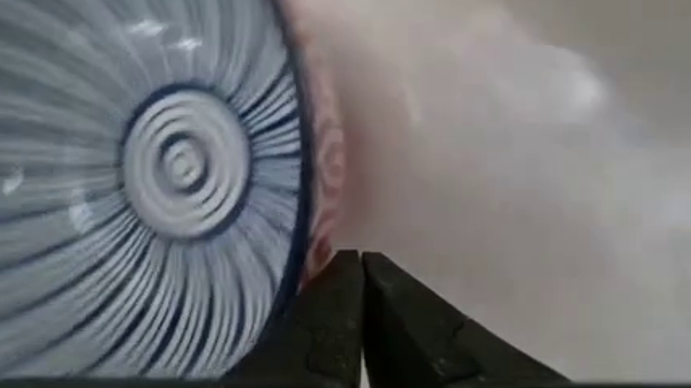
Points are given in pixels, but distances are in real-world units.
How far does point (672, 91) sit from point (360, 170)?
0.074m

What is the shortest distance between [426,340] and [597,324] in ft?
0.243

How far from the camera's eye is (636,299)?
0.122 m

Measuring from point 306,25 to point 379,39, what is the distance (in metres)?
0.022

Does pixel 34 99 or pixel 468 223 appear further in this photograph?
pixel 34 99

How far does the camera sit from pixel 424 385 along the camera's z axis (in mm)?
65

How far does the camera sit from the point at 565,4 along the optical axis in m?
0.127

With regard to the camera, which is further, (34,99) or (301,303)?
(34,99)

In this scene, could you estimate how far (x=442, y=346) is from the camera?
66mm

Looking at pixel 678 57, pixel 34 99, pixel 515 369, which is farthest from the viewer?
pixel 34 99

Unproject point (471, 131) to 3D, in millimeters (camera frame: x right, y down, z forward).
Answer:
(31, -15, 131)

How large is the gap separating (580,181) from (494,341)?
0.069 metres

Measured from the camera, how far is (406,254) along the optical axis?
136 millimetres

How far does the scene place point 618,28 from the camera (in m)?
0.124

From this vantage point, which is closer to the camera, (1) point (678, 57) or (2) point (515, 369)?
(2) point (515, 369)

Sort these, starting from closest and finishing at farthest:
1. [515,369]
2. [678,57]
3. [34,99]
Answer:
1. [515,369]
2. [678,57]
3. [34,99]

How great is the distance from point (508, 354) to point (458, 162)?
0.072m

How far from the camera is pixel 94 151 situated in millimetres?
162

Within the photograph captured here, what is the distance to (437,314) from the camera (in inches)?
2.98

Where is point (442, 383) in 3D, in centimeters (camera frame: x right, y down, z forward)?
(1.1, 2.1, 5.9)

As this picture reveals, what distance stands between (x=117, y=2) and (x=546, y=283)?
14.6 cm

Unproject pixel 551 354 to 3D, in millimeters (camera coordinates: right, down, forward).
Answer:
(48, 38, 127)

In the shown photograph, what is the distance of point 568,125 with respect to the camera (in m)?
0.125
